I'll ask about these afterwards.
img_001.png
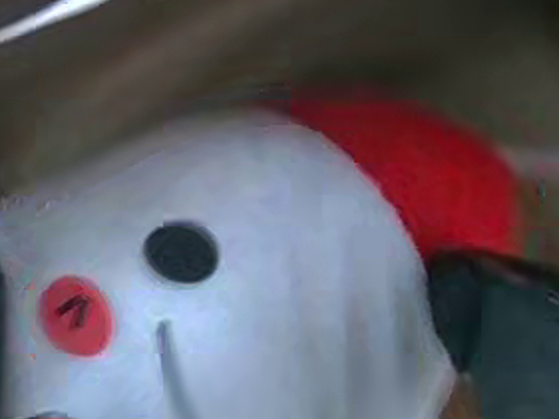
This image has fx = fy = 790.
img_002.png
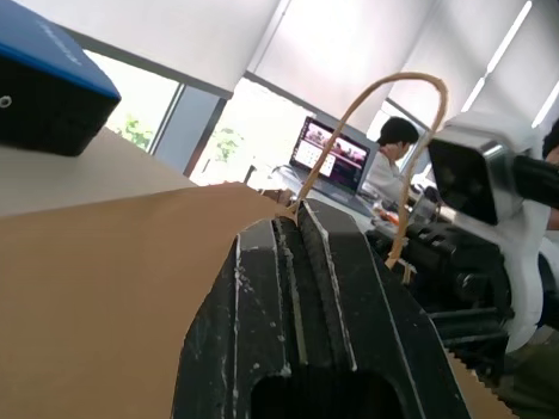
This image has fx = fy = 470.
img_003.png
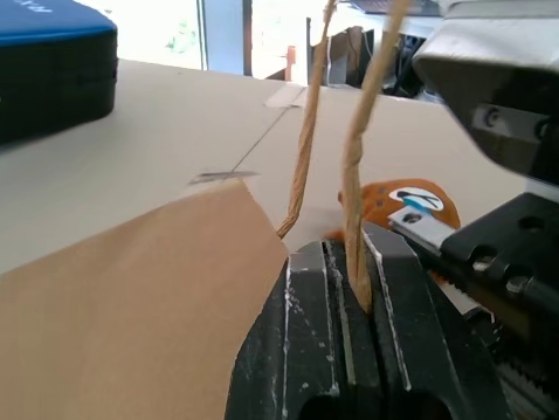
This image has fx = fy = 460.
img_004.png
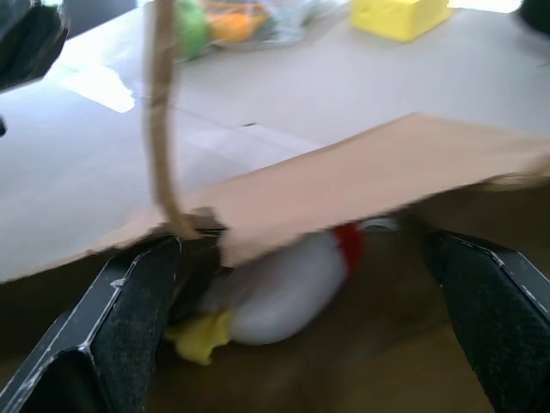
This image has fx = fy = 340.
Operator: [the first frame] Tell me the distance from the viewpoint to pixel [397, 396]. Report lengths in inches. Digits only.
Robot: 4.4
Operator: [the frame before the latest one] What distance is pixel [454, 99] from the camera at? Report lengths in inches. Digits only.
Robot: 4.0
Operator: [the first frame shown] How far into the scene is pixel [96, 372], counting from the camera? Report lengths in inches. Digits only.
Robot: 3.7
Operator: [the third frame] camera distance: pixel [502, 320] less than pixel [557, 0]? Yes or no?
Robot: no
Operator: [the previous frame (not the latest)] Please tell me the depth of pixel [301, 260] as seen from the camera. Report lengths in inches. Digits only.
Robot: 3.0
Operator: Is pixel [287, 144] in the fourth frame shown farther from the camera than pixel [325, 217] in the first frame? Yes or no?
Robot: yes
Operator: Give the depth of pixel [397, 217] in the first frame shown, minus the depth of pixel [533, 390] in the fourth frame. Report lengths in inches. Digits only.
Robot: 2.1
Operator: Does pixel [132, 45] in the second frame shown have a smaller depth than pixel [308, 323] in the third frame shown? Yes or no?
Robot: no
